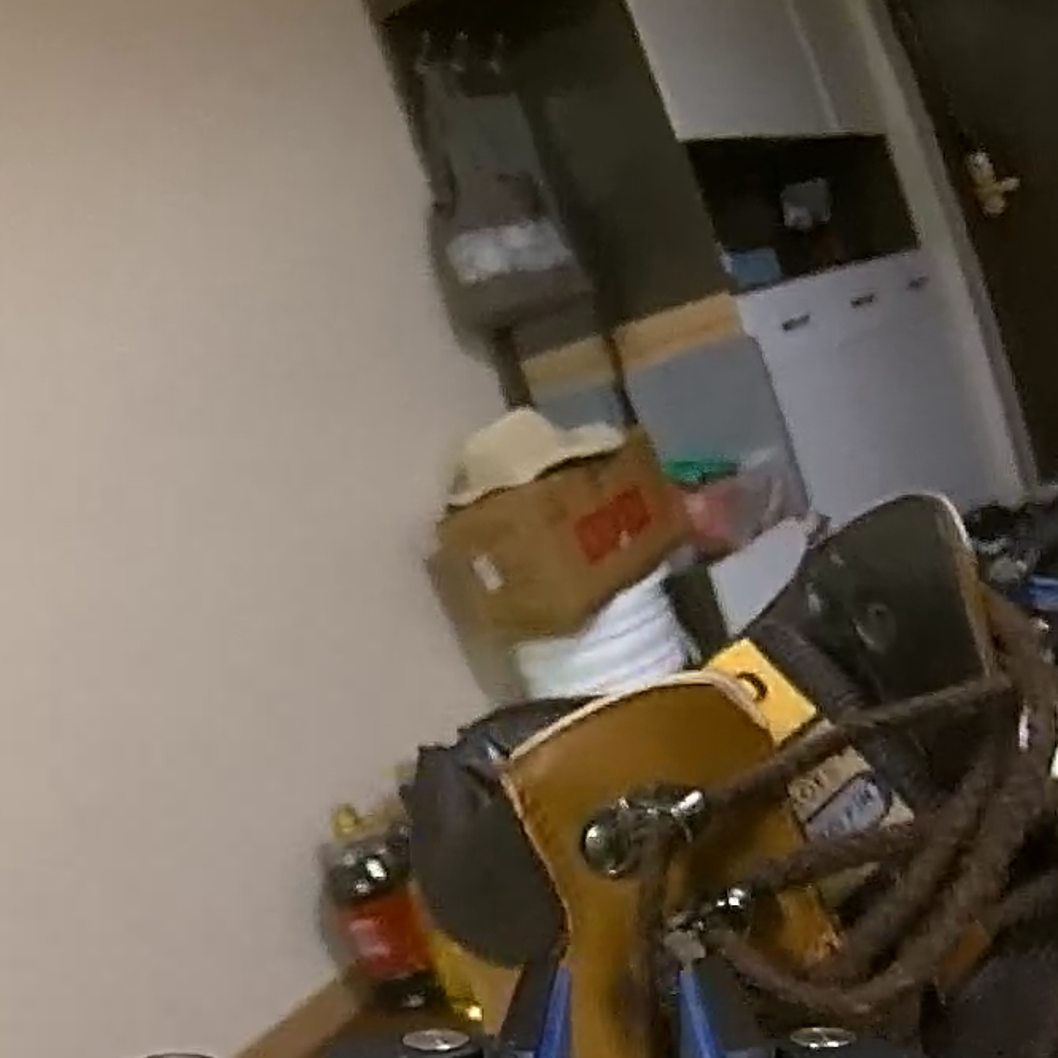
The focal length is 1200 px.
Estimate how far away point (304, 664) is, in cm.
206.5
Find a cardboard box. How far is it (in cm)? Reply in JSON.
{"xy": [533, 556], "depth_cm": 212.3}
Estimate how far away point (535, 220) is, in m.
2.348
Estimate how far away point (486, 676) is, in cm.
239.3
